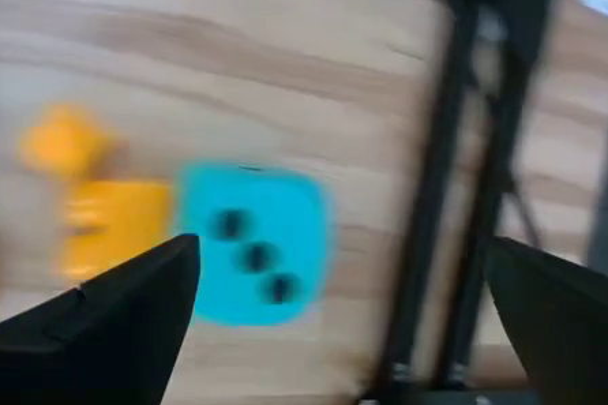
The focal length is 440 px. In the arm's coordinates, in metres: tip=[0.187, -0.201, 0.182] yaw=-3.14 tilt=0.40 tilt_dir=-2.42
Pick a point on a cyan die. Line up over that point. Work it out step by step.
Cyan die: pixel (254, 244)
Going straight down, the gripper lands at: (254, 191)
Offset right in the image ≈ 0.000 m
Offset up in the image ≈ -0.027 m
Image right, in the arm's axes = (cos(yaw), sin(yaw)) = (cos(-3.14), sin(-3.14)) = (-1.000, -0.002)
Image up, in the arm's axes = (-sin(yaw), cos(yaw)) = (0.002, -1.000)
Move = offset right × image right + offset up × image up = 0.000 × (-1.000, -0.002) + (-0.027) × (0.002, -1.000) = (0.000, 0.027) m
Goal = tip + move = (0.187, -0.201) + (0.000, 0.027) = (0.187, -0.174) m
Distance to move = √(0.000² + 0.027²) = 0.027 m
Lined up to begin with (within 0.02 m)? 0.027 ≥ 0.02, so no
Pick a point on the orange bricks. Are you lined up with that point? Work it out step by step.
Orange bricks: pixel (92, 190)
Going straight down, the gripper lands at: (254, 191)
Offset right in the image ≈ -0.081 m
Offset up in the image ≈ -0.003 m
Image right, in the arm's axes = (cos(yaw), sin(yaw)) = (cos(-3.14), sin(-3.14)) = (-1.000, -0.002)
Image up, in the arm's axes = (-sin(yaw), cos(yaw)) = (0.002, -1.000)
Move = offset right × image right + offset up × image up = -0.081 × (-1.000, -0.002) + (-0.003) × (0.002, -1.000) = (0.081, 0.003) m
Goal = tip + move = (0.187, -0.201) + (0.081, 0.003) = (0.268, -0.198) m
Distance to move = √(0.081² + 0.003²) = 0.081 m
Lined up (within 0.02 m)? 0.081 ≥ 0.02, so no
